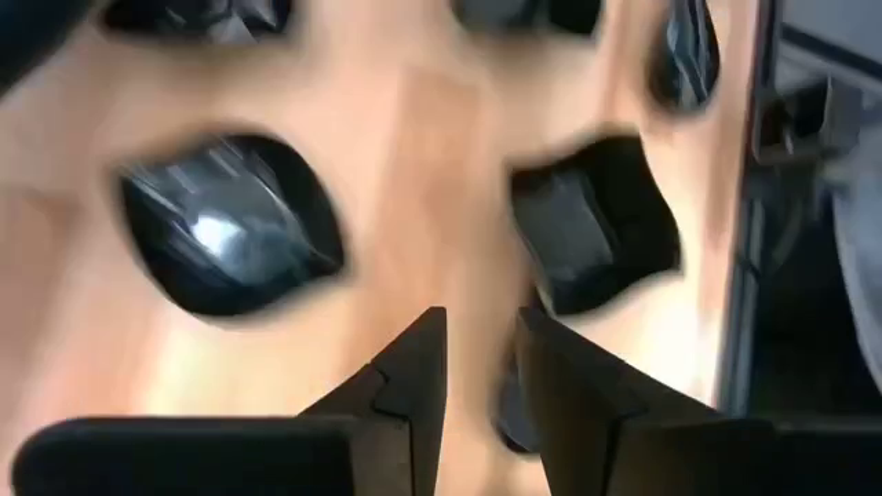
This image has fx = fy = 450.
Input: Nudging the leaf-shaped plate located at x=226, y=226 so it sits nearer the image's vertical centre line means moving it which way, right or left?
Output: Right.
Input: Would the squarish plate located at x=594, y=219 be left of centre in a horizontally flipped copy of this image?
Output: Yes.
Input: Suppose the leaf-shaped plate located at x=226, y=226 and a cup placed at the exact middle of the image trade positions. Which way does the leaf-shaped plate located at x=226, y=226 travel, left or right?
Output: Right.
